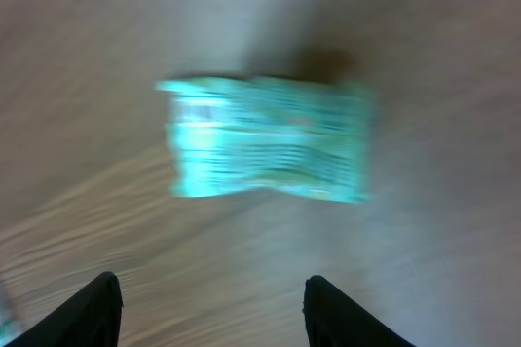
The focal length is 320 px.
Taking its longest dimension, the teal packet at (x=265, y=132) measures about 13.3 cm.
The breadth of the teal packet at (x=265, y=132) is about 6.7 cm.
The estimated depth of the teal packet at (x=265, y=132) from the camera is 18.6 cm.
